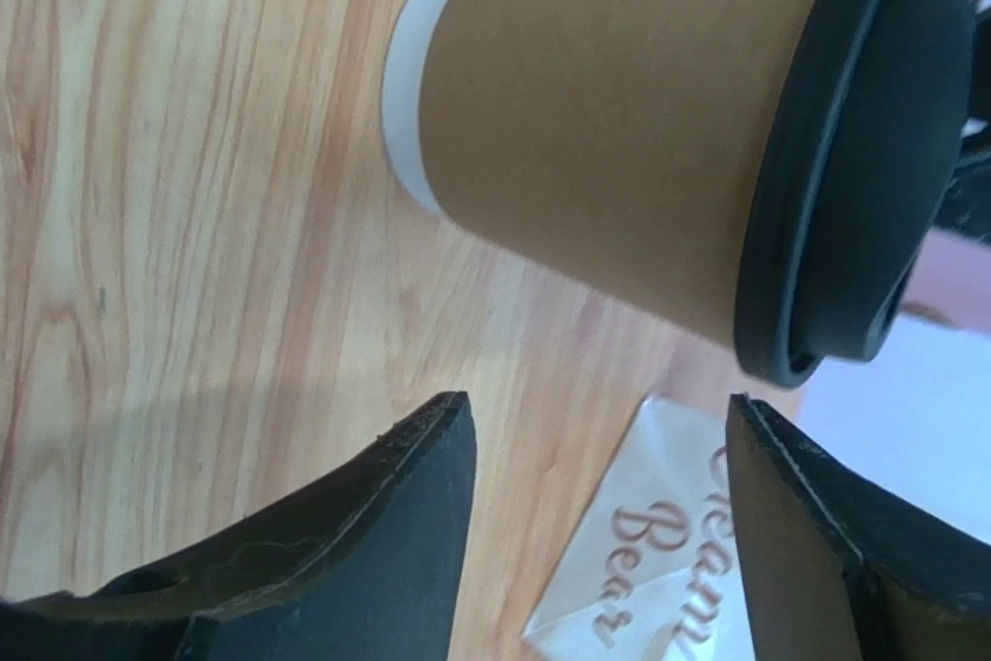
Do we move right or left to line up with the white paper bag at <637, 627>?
right
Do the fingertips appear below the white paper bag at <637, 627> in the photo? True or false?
False
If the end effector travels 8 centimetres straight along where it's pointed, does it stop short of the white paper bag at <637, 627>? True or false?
False
